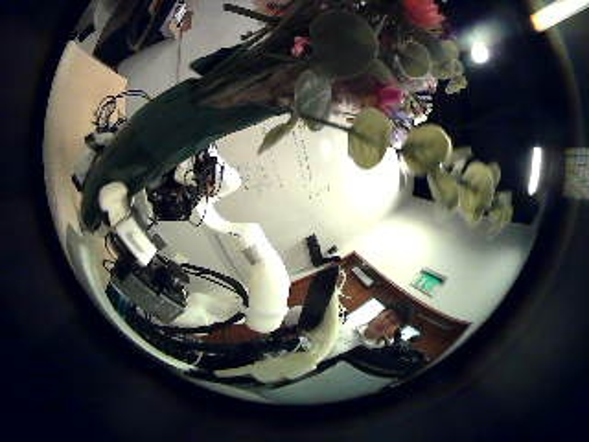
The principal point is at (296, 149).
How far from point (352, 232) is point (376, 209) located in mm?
468

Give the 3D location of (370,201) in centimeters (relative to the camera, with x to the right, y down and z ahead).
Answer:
(93.6, 65.4, 156.8)

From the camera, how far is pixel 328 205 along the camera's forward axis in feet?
4.32

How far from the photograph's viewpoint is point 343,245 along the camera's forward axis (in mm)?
1439

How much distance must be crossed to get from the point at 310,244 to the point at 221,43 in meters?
2.03

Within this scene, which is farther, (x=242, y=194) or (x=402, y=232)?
(x=402, y=232)

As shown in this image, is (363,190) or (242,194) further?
(363,190)

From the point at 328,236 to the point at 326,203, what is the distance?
418mm

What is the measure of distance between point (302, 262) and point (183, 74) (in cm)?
211.1

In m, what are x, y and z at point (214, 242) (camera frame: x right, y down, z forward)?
(-0.709, 0.796, 0.946)

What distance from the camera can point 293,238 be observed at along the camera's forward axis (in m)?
1.20

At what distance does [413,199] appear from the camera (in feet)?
5.92

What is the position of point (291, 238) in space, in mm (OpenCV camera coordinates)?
(-47, 844, 1188)

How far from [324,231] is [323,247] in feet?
0.74

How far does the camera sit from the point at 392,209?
5.861 feet

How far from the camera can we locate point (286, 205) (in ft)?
3.81

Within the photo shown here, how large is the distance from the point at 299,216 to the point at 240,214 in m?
0.52

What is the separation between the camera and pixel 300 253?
1.24m

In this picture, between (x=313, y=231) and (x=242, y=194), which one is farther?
(x=313, y=231)

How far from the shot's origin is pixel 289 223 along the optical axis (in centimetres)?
117.6

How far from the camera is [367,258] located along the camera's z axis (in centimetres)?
115.5
